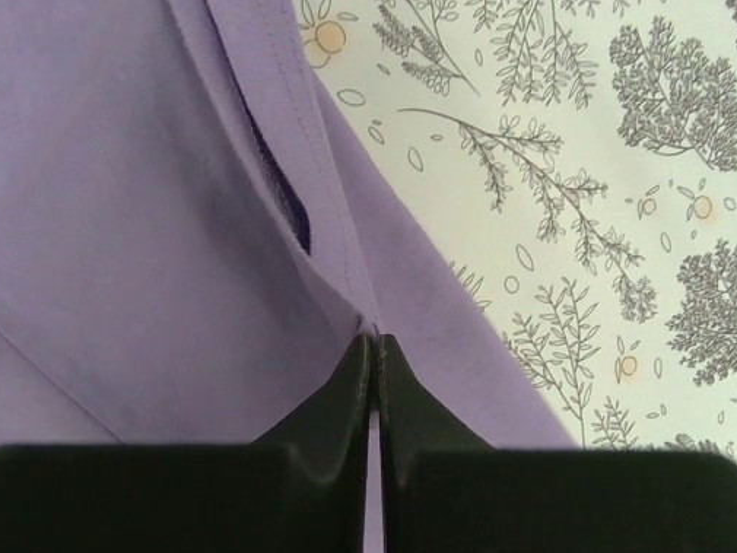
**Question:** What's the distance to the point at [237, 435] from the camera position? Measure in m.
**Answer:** 0.184 m

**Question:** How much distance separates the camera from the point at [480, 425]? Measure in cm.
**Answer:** 20.8 cm

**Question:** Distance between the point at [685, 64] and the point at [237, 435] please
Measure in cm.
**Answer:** 22.1 cm

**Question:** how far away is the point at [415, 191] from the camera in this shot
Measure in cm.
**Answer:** 20.4 cm

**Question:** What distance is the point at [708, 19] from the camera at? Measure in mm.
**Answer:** 226 mm

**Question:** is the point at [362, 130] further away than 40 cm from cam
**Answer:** No

